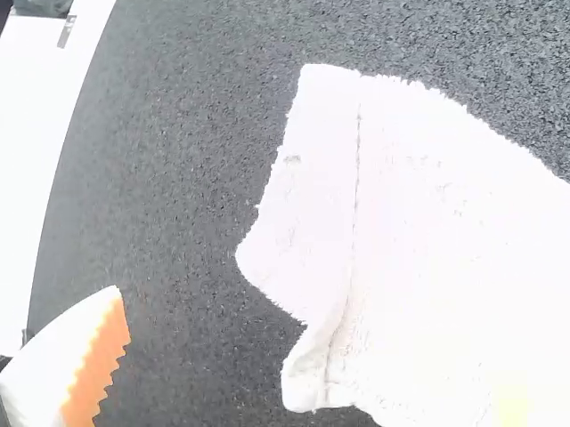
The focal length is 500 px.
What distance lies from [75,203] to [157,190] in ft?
0.44

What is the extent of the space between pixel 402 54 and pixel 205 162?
12.7 centimetres

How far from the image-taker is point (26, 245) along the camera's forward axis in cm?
47.9

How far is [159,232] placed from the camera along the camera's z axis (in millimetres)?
292

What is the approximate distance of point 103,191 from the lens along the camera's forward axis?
349 mm

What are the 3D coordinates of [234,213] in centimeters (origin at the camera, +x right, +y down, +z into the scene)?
(-2.9, -0.4, 24.8)

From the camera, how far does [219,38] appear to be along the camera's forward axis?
272 mm

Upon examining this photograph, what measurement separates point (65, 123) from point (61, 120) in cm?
1.7

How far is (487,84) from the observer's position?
0.16 meters

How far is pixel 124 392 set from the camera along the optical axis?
312 millimetres

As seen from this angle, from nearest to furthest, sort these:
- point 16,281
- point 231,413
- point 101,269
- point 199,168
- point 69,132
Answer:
point 231,413, point 199,168, point 101,269, point 69,132, point 16,281

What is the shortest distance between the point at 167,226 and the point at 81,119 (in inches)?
7.31

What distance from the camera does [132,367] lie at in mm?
305

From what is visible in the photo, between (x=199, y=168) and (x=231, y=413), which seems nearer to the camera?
(x=231, y=413)

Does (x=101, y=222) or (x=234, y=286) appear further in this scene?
(x=101, y=222)

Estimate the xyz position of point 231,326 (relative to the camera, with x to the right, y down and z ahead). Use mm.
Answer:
(-30, 52, 243)

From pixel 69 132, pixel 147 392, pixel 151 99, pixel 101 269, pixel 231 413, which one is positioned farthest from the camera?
pixel 69 132

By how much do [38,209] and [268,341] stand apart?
0.35m

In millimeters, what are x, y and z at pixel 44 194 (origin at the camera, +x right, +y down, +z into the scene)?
(-255, -29, 449)

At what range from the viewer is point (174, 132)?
29.2cm

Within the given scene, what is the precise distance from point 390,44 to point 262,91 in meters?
0.08

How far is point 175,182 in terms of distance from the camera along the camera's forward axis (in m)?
0.28

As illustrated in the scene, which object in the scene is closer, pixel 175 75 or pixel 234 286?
pixel 234 286
